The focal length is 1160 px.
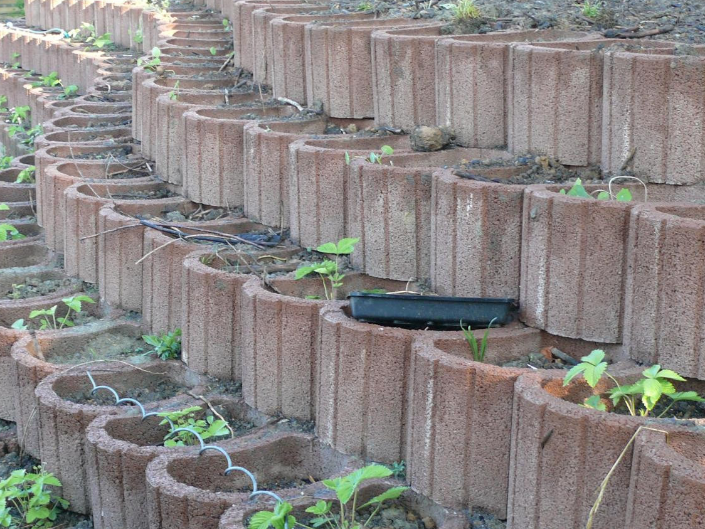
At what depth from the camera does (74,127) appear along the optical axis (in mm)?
7701

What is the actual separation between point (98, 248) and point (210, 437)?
178 cm

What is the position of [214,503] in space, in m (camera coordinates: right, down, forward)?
(-0.45, 0.78, 3.71)

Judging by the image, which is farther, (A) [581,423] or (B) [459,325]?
(B) [459,325]

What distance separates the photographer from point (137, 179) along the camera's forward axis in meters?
6.45

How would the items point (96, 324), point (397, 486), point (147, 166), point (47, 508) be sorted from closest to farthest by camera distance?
1. point (397, 486)
2. point (47, 508)
3. point (96, 324)
4. point (147, 166)

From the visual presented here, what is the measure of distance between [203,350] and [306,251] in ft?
2.04

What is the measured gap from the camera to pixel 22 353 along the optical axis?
4.97 metres

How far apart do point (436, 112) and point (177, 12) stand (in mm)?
5719

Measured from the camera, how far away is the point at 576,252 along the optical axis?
3.71 meters

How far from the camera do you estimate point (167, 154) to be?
625cm

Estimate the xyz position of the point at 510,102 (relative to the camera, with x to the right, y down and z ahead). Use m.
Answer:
(0.62, -0.64, 4.65)

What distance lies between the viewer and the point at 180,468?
400cm

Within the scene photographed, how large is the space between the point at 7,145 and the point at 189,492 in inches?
280

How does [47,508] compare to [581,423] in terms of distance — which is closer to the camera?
[581,423]

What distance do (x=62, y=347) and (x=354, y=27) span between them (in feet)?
6.78

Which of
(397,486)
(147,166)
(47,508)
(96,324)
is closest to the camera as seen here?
(397,486)

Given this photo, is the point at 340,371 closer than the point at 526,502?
No

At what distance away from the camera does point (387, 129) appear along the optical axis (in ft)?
17.5

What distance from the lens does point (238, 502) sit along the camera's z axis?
12.0 ft

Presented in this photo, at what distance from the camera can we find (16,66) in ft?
40.9

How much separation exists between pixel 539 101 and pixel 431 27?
1.19 meters

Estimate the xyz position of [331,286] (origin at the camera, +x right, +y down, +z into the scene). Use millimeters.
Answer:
(-82, 85, 4456)
